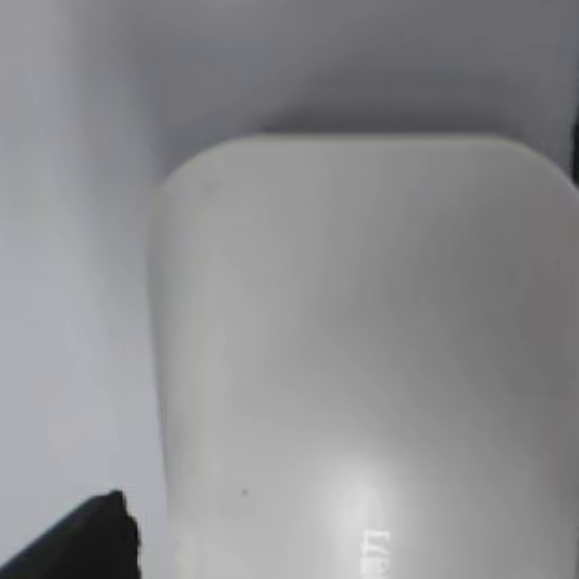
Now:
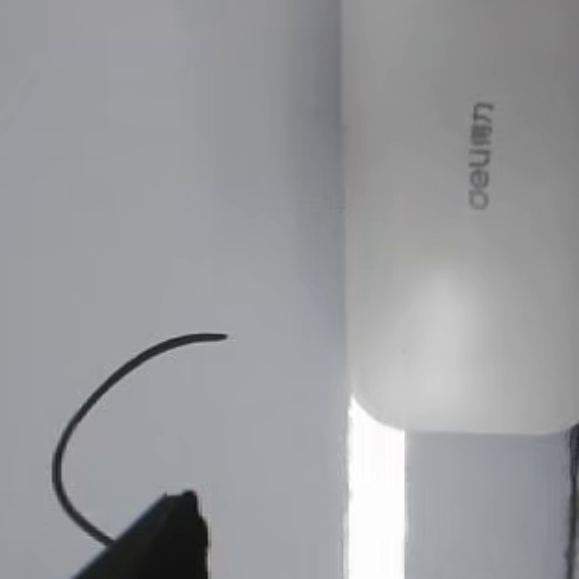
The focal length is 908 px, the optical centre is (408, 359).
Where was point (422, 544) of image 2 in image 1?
out of view
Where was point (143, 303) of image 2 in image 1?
out of view
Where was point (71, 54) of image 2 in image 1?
out of view
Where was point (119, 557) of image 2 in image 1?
on the gripper
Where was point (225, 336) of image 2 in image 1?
out of view
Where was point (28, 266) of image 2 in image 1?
out of view
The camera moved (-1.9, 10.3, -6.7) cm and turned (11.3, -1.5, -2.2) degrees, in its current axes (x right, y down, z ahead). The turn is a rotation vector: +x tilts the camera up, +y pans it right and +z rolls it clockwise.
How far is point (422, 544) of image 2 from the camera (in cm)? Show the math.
Match in image 1: out of view, so can't triangulate
Depth by eye ≈ 25.5 cm
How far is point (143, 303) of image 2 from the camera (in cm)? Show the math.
Match in image 1: out of view, so can't triangulate
Depth by eye ≈ 24.4 cm
